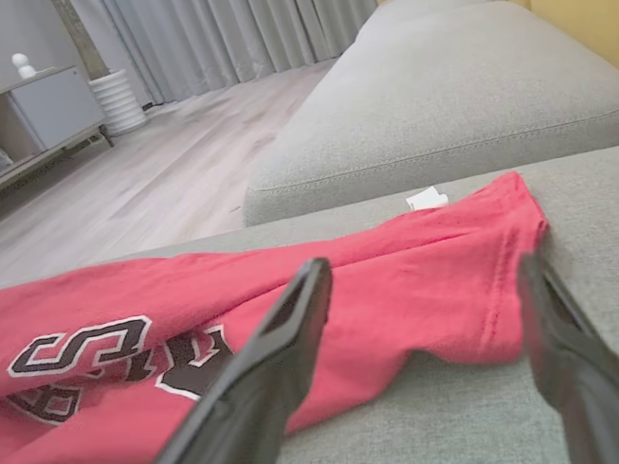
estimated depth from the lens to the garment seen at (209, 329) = 250 mm.
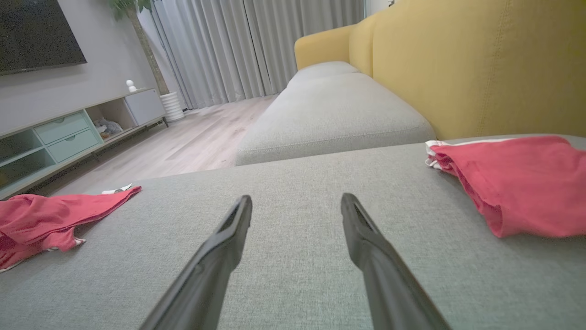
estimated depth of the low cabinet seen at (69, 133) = 1729 mm.
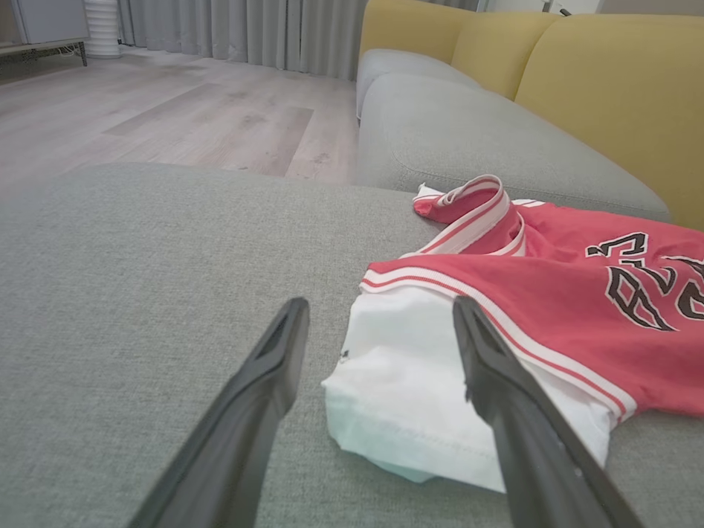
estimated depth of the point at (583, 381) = 164 mm.
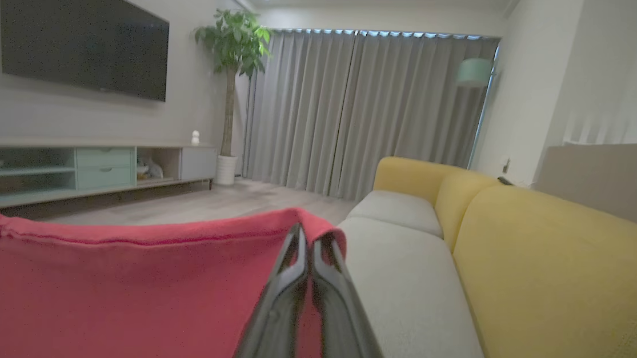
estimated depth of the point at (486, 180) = 1544 mm.
